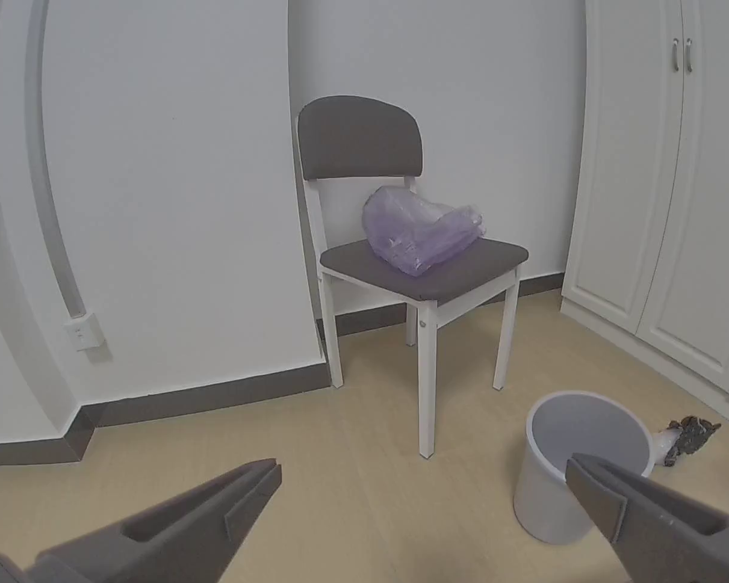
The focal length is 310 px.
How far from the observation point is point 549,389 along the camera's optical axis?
2.658ft

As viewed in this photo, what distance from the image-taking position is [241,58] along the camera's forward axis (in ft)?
2.002

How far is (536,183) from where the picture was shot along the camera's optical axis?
3.914ft

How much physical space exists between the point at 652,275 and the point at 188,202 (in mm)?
1389

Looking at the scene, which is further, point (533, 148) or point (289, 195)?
point (533, 148)

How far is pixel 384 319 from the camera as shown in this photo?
1244 millimetres

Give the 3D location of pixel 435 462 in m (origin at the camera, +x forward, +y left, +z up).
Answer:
(0.650, -0.155, -0.398)

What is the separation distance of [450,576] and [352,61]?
4.413 ft

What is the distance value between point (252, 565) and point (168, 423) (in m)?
0.529

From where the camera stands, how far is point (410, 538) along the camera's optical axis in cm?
49.2

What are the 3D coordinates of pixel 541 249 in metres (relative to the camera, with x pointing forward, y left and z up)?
(1.322, -0.825, 0.206)

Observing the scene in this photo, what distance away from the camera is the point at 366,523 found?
1.754 ft

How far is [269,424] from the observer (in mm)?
813

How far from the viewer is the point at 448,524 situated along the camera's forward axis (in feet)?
1.659

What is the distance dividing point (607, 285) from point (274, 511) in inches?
51.05

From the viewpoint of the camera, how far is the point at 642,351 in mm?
846

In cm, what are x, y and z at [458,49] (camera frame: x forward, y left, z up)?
(92.9, -30.2, 87.7)

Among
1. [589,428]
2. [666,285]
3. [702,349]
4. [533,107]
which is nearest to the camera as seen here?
[589,428]

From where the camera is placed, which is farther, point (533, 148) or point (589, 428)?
point (533, 148)

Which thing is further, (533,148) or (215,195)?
(533,148)

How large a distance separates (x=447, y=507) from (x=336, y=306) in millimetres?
796

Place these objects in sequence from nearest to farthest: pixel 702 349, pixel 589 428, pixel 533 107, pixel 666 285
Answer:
1. pixel 589 428
2. pixel 702 349
3. pixel 666 285
4. pixel 533 107

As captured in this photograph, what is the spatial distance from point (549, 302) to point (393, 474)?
112.0cm
